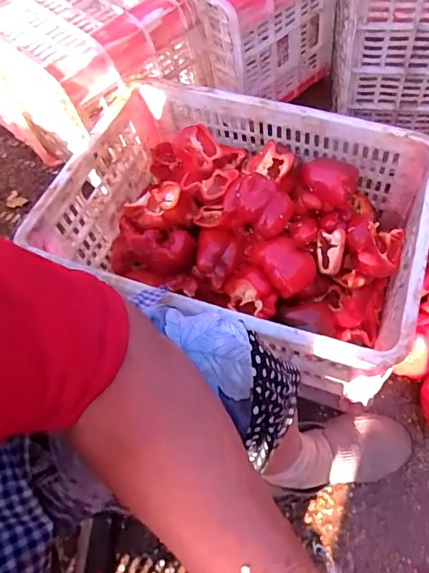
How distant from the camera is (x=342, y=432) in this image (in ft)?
2.32

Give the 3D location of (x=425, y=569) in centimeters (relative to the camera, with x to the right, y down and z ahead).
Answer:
(29.6, 37.8, 67.8)

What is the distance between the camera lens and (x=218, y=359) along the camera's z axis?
338 mm

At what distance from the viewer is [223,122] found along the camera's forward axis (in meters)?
0.76

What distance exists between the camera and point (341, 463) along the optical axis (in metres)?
0.67

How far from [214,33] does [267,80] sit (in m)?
0.18

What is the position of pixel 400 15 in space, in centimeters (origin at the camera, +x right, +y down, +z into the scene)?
(27.5, -40.3, 58.8)

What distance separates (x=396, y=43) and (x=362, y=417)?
1.905 feet

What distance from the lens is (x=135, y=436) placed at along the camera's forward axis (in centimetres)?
28.3

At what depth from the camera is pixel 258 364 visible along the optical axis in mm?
356

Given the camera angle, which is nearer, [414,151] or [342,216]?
[414,151]

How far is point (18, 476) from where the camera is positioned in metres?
0.38

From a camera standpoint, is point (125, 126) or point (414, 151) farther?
point (125, 126)

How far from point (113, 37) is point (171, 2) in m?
0.12

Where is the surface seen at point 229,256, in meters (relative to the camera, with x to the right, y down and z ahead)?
(0.027, -0.054, 0.752)

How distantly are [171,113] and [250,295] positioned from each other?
1.208 feet

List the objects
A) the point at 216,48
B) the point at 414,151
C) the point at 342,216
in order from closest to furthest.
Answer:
1. the point at 414,151
2. the point at 342,216
3. the point at 216,48

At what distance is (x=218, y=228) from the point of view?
2.449ft

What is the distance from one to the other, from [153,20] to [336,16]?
0.43m

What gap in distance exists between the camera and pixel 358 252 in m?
0.66

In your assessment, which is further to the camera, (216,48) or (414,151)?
(216,48)

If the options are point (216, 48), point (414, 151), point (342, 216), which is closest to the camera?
point (414, 151)

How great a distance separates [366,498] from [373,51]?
2.249 feet
